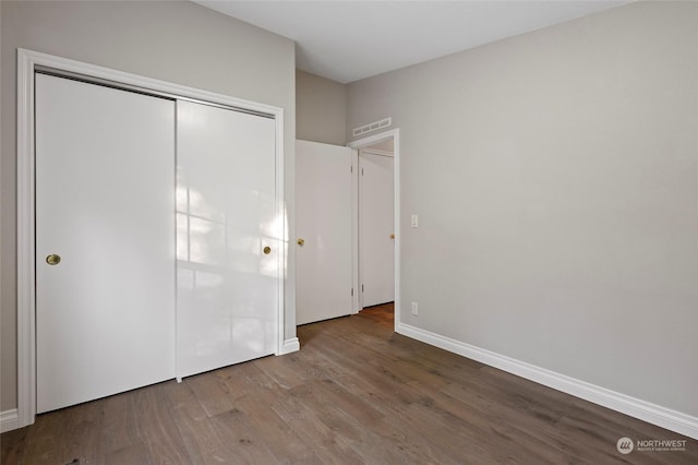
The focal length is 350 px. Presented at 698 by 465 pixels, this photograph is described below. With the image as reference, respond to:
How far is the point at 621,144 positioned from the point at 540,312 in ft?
4.10

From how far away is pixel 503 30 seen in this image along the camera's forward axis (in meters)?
2.64

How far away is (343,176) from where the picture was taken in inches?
160

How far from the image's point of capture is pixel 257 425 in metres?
2.02

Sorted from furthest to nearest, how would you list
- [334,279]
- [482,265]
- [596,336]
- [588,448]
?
[334,279]
[482,265]
[596,336]
[588,448]

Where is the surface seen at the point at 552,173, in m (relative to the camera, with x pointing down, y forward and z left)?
(-0.43, 2.51, -1.46)

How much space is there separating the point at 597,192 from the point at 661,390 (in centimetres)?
124

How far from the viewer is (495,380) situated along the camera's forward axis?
2598 millimetres

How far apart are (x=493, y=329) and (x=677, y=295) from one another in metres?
1.19

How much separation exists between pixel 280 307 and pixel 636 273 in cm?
255

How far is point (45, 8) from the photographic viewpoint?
200cm

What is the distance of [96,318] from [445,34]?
324 centimetres

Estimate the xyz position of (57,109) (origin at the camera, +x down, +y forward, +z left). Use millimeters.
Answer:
(-727, 2062, 1729)

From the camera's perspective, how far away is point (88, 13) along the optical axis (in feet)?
6.98

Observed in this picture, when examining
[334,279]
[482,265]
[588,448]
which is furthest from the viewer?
[334,279]

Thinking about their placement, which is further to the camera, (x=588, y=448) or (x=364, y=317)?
(x=364, y=317)

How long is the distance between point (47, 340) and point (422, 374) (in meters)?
2.47

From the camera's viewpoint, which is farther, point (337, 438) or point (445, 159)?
point (445, 159)

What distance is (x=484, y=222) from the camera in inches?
114

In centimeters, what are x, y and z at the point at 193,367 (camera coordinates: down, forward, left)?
(100, 260, 116)

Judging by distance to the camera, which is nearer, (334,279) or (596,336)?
(596,336)

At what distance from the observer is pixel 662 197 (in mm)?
2062

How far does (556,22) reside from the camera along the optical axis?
246 cm
